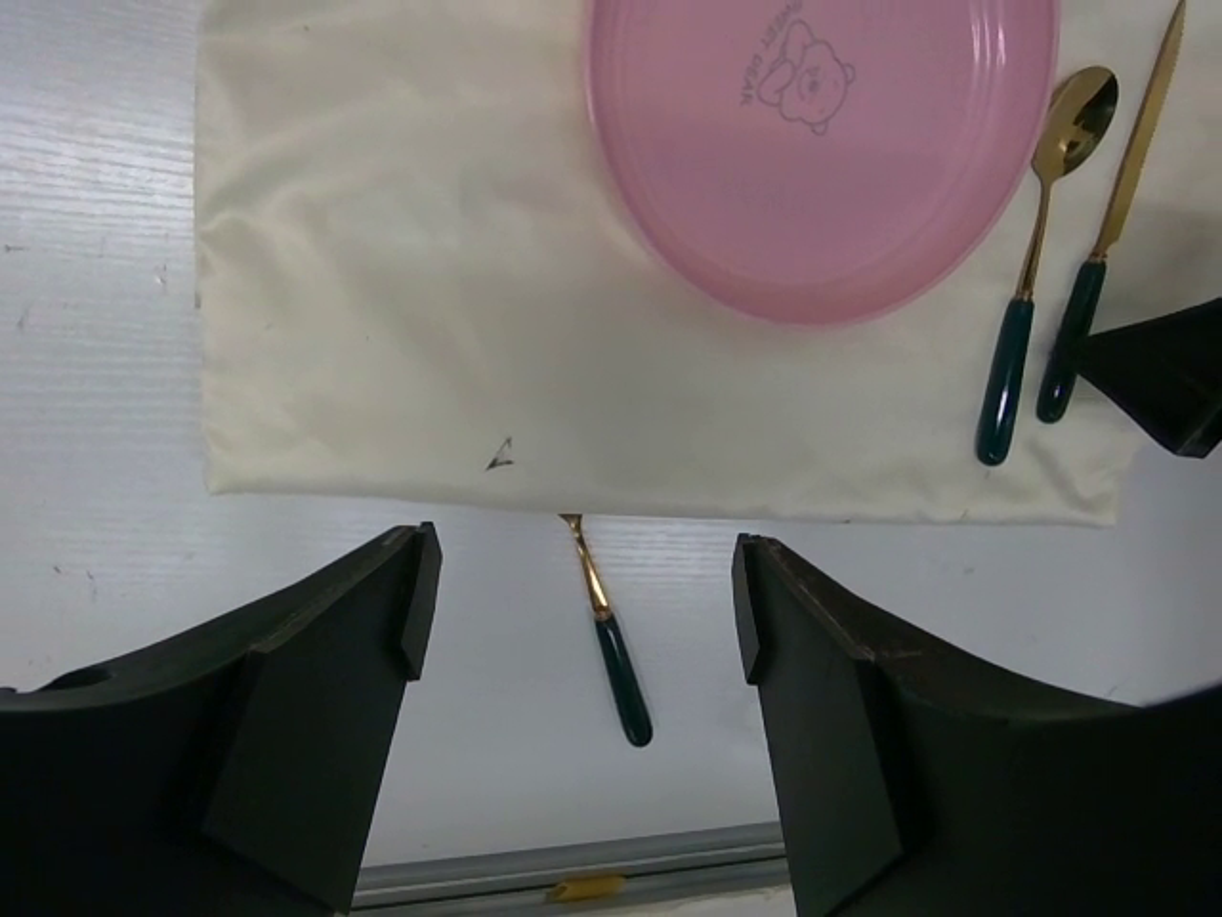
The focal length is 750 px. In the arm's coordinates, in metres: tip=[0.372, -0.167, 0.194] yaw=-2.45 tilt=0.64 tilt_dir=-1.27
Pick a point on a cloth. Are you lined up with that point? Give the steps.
Cloth: pixel (443, 323)
Spot straight below the gripper: (483, 385)
Offset right in the picture ≈ -0.015 m
Offset up in the picture ≈ 0.026 m
Picture right, in the arm's axes = (cos(yaw), sin(yaw)) = (cos(-2.45), sin(-2.45)) = (-0.770, -0.638)
Picture up, in the arm's axes = (-sin(yaw), cos(yaw)) = (0.638, -0.770)
Move = offset right × picture right + offset up × picture up = -0.015 × (-0.770, -0.638) + 0.026 × (0.638, -0.770) = (0.028, -0.010) m
New position = tip + move = (0.372, -0.167) + (0.028, -0.010) = (0.400, -0.177) m
Distance to move = √(0.028² + (-0.010)²) = 0.030 m
Lined up (within 0.02 m)? 0.030 ≥ 0.02, so no
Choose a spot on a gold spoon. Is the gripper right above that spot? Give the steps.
Gold spoon: pixel (1083, 104)
Spot straight below the gripper: (483, 385)
Offset right in the picture ≈ 0.268 m
Offset up in the picture ≈ 0.118 m
Picture right, in the arm's axes = (cos(yaw), sin(yaw)) = (cos(-2.45), sin(-2.45)) = (-0.770, -0.638)
Picture up, in the arm's axes = (-sin(yaw), cos(yaw)) = (0.638, -0.770)
Move = offset right × picture right + offset up × picture up = 0.268 × (-0.770, -0.638) + 0.118 × (0.638, -0.770) = (-0.131, -0.262) m
New position = tip + move = (0.372, -0.167) + (-0.131, -0.262) = (0.241, -0.429) m
Distance to move = √((-0.131)² + (-0.262)²) = 0.293 m
Lined up (within 0.02 m)? 0.293 ≥ 0.02, so no
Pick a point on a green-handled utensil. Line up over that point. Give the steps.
Green-handled utensil: pixel (631, 698)
Spot straight below the gripper: (483, 385)
Offset right in the picture ≈ 0.067 m
Offset up in the picture ≈ -0.164 m
Picture right, in the arm's axes = (cos(yaw), sin(yaw)) = (cos(-2.45), sin(-2.45)) = (-0.770, -0.638)
Picture up, in the arm's axes = (-sin(yaw), cos(yaw)) = (0.638, -0.770)
Move = offset right × picture right + offset up × picture up = 0.067 × (-0.770, -0.638) + (-0.164) × (0.638, -0.770) = (-0.156, 0.084) m
New position = tip + move = (0.372, -0.167) + (-0.156, 0.084) = (0.216, -0.083) m
Distance to move = √((-0.156)² + 0.084²) = 0.177 m
Lined up before the move (within 0.02 m)? 0.177 ≥ 0.02, so no
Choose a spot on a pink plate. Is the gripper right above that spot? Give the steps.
Pink plate: pixel (812, 153)
Spot straight below the gripper: (483, 385)
Offset right in the picture ≈ 0.140 m
Offset up in the picture ≈ 0.093 m
Picture right, in the arm's axes = (cos(yaw), sin(yaw)) = (cos(-2.45), sin(-2.45)) = (-0.770, -0.638)
Picture up, in the arm's axes = (-sin(yaw), cos(yaw)) = (0.638, -0.770)
Move = offset right × picture right + offset up × picture up = 0.140 × (-0.770, -0.638) + 0.093 × (0.638, -0.770) = (-0.048, -0.161) m
New position = tip + move = (0.372, -0.167) + (-0.048, -0.161) = (0.324, -0.328) m
Distance to move = √((-0.048)² + (-0.161)²) = 0.168 m
Lined up (within 0.02 m)? 0.168 ≥ 0.02, so no
